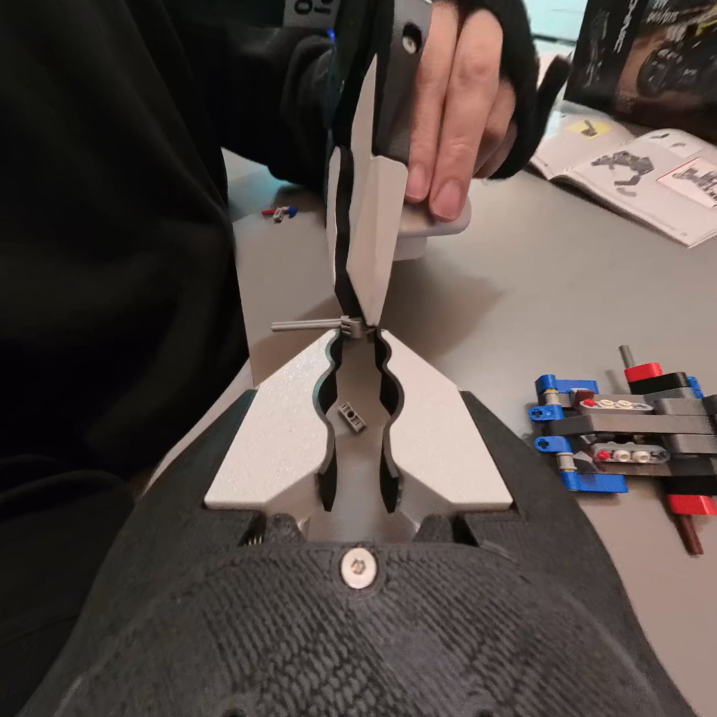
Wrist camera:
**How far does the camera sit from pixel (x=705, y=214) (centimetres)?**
23.4

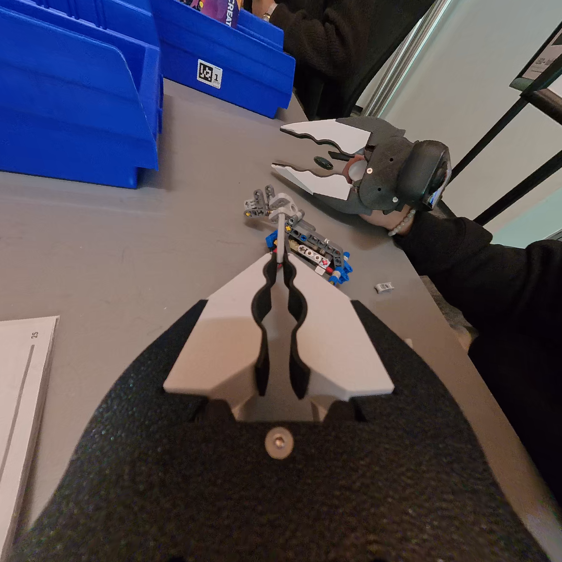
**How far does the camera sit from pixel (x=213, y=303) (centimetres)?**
9.5

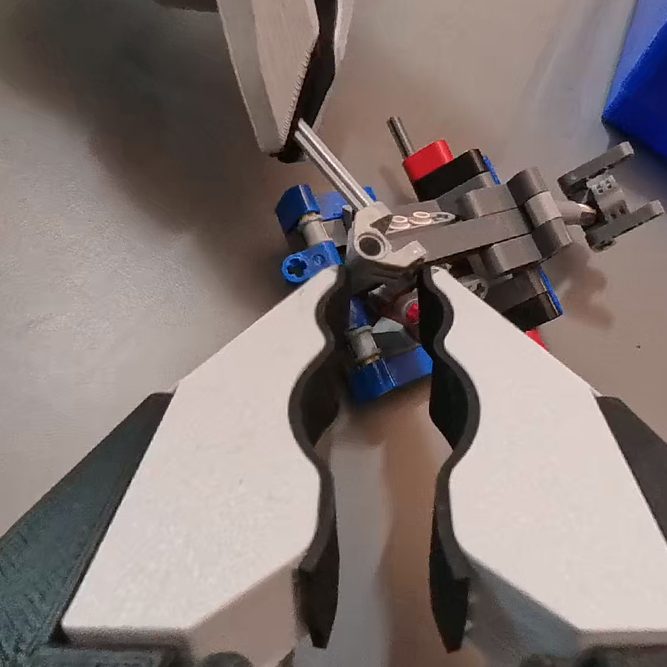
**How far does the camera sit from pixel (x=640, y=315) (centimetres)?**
21.3

